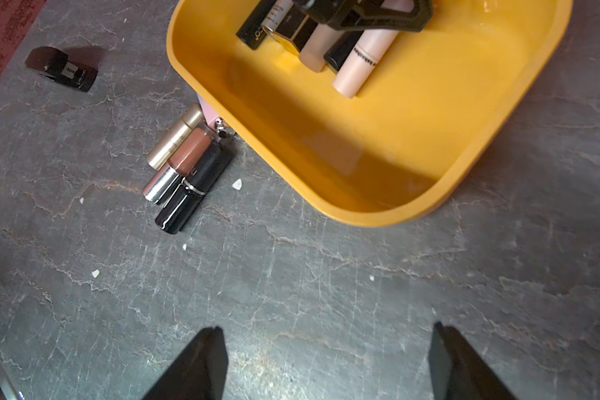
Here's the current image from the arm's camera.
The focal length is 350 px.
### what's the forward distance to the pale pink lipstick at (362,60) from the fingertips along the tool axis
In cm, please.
17.3 cm

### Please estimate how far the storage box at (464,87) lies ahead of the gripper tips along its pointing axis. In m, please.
0.154 m

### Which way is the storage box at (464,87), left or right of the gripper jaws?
right

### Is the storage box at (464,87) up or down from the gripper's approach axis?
up

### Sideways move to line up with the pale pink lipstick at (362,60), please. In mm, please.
25 mm to the right

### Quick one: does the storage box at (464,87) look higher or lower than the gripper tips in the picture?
higher

